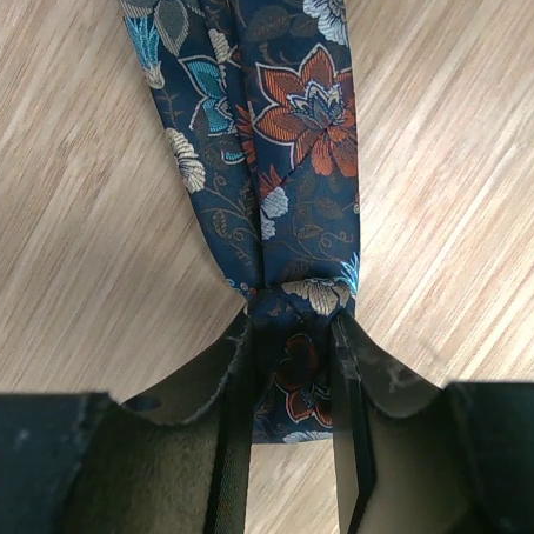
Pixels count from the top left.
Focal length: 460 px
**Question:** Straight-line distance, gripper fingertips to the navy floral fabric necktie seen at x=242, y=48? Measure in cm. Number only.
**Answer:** 8

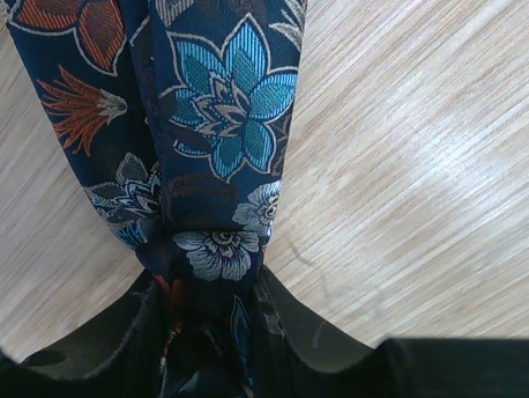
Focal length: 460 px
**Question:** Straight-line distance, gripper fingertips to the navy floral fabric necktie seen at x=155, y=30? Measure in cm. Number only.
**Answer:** 8

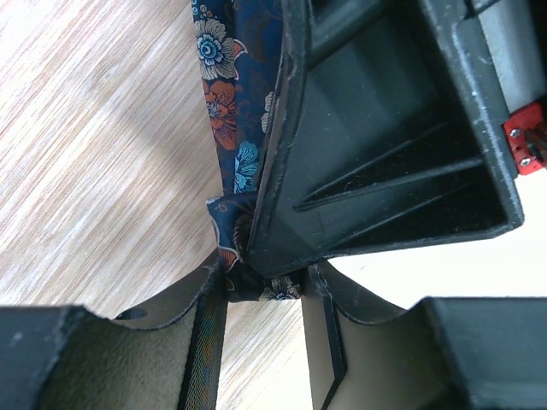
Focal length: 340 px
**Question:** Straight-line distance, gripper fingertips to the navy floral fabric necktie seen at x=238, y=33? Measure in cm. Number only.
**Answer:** 9

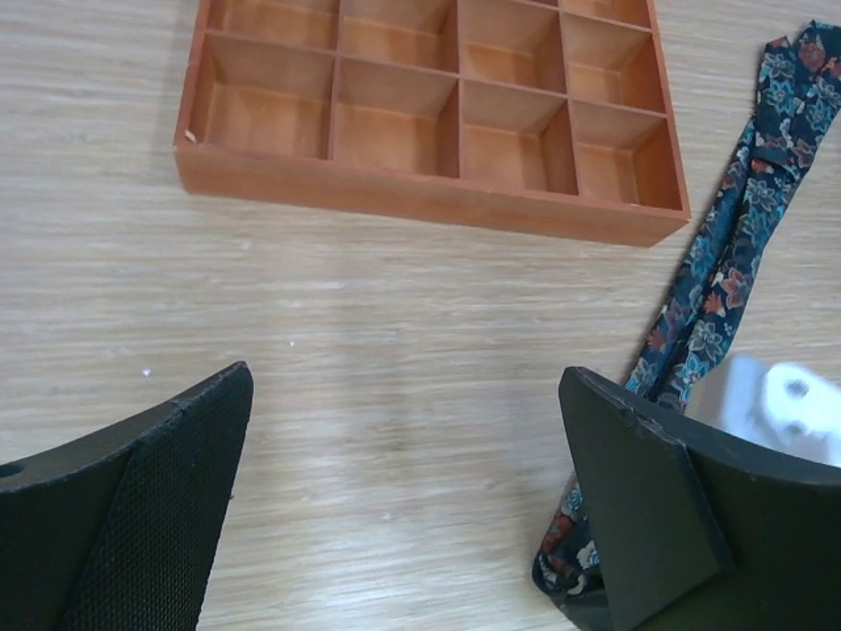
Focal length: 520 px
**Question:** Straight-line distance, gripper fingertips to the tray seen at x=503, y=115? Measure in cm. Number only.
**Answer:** 30

